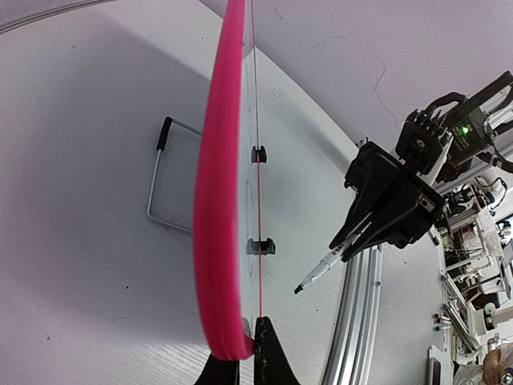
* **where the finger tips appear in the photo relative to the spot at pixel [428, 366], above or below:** Above.
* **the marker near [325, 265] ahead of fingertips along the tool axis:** 0.089 metres.
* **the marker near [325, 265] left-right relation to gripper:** Right.
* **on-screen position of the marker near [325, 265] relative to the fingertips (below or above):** Above.
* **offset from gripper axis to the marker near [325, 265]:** Right 0.056 metres, down 0.049 metres.
